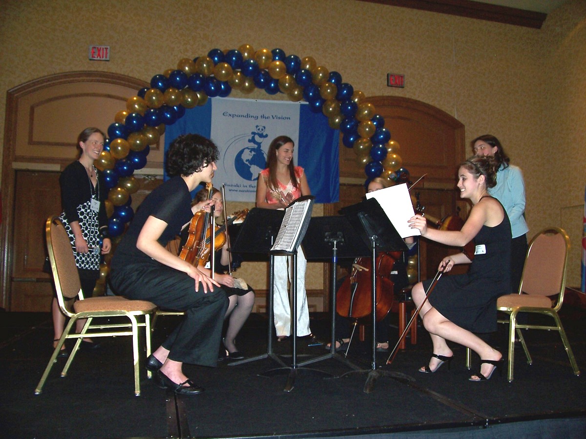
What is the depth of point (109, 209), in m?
4.906
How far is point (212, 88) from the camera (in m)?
5.254
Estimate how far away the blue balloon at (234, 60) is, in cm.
512.1
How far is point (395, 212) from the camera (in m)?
2.375
